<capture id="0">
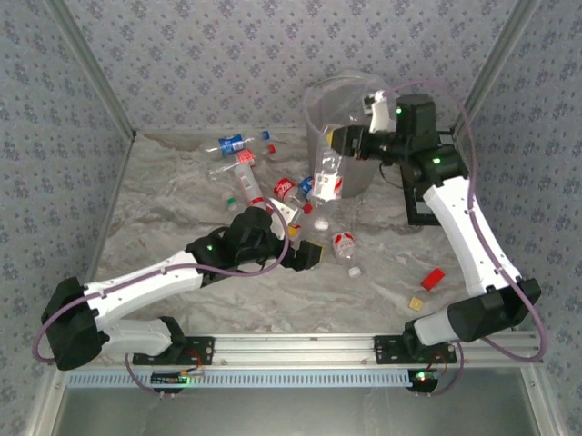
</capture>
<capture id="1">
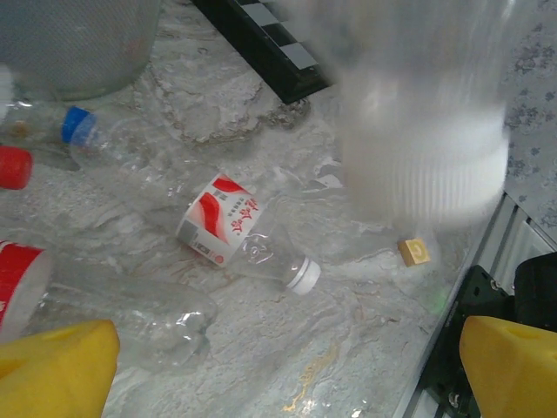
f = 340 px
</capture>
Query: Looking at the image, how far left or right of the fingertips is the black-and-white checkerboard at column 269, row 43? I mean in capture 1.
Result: 0.023 meters to the left.
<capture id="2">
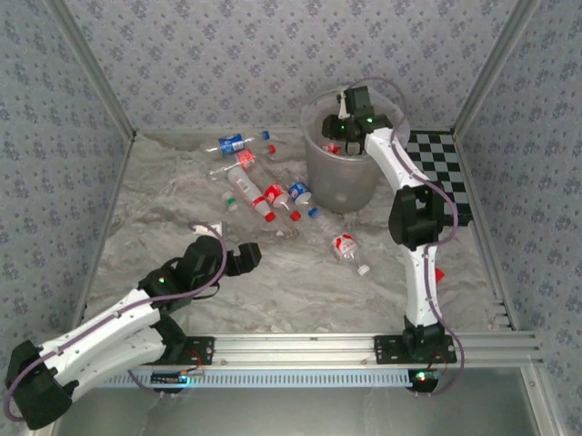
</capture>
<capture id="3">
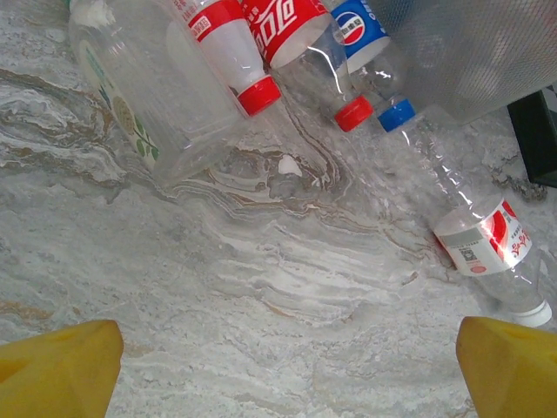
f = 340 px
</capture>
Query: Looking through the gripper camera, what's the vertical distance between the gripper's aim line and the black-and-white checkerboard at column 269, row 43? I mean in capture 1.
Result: 0.076 meters up.
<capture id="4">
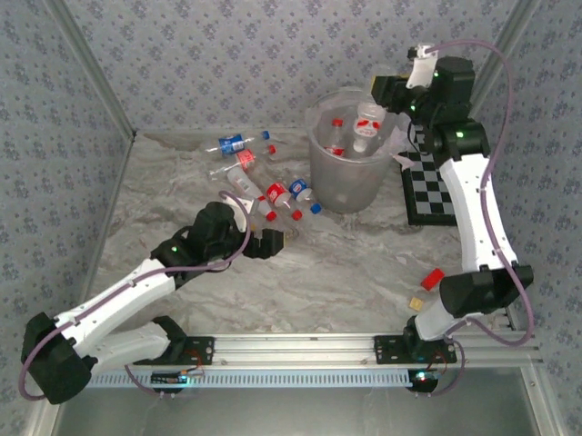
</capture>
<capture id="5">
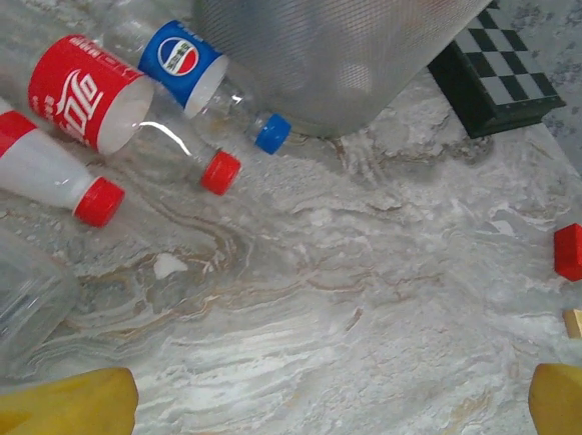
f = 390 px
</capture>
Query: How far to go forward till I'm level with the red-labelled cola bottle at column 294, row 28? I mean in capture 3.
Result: 0.218 meters.
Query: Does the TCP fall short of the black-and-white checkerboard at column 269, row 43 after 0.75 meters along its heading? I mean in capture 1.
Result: No.
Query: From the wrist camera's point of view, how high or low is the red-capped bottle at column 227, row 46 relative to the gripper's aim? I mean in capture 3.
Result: 0.072 meters up.
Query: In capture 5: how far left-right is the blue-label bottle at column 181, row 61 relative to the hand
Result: 0.107 meters to the left.
